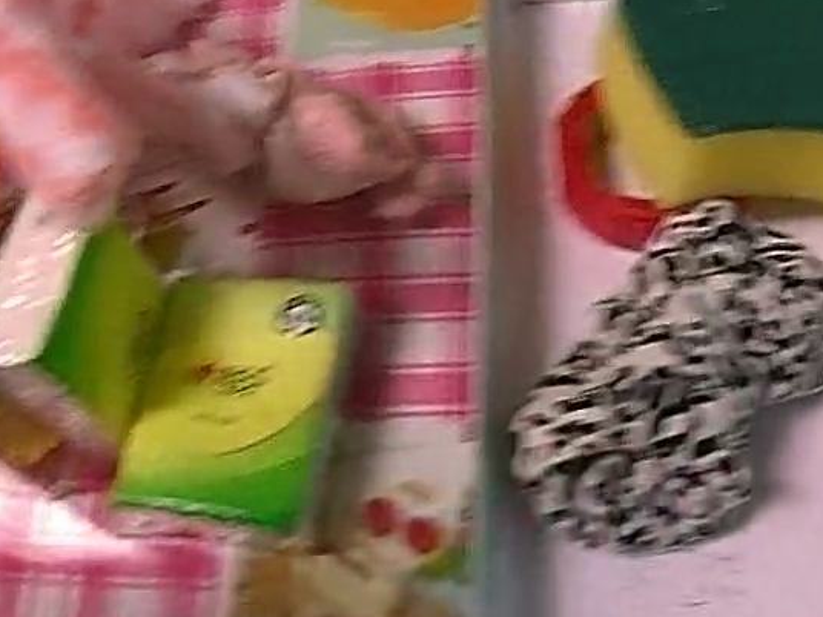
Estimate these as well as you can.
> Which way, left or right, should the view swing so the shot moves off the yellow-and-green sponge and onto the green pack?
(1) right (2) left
2
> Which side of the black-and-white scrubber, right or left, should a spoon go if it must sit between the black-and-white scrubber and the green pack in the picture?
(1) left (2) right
1
